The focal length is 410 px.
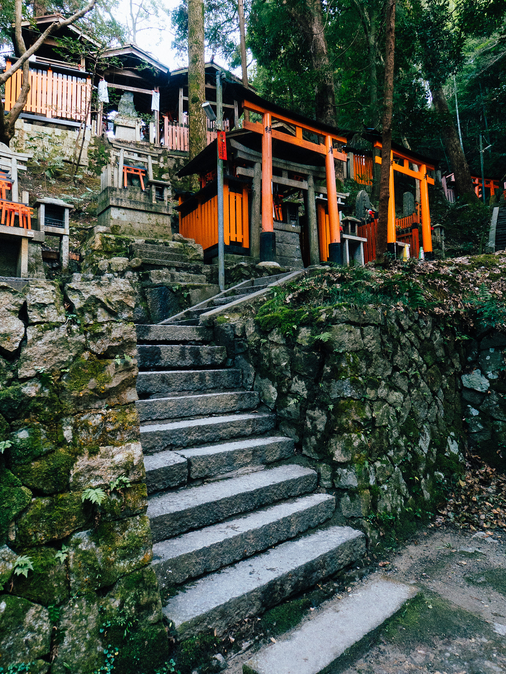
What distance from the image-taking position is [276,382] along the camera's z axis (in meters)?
4.11

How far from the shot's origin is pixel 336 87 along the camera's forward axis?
20236 mm

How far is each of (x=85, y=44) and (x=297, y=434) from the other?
15318 millimetres

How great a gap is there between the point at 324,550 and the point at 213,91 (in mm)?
21713

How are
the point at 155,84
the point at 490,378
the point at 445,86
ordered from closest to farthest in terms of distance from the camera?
the point at 490,378 → the point at 155,84 → the point at 445,86

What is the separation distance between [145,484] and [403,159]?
1225cm

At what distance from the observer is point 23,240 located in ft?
19.8

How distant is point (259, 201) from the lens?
9034mm

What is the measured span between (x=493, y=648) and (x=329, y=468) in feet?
4.99

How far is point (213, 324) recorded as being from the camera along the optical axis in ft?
16.3

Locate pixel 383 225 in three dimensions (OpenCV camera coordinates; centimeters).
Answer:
(187, -160, 588)

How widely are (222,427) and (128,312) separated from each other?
171cm

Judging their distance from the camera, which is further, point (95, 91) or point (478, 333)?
point (95, 91)

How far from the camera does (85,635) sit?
6.06 feet

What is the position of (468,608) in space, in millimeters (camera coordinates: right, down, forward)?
(1427, 1802, 2784)

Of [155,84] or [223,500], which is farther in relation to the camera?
[155,84]

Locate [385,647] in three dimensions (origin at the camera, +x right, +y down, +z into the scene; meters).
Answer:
(0.77, 1.79, 2.41)

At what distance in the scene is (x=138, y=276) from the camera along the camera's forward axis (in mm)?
7055

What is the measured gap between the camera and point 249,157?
29.0 ft

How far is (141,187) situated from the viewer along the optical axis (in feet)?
28.1

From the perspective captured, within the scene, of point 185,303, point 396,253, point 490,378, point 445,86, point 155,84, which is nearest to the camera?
point 490,378

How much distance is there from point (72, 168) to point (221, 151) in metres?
7.99

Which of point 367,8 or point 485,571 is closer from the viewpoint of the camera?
point 485,571
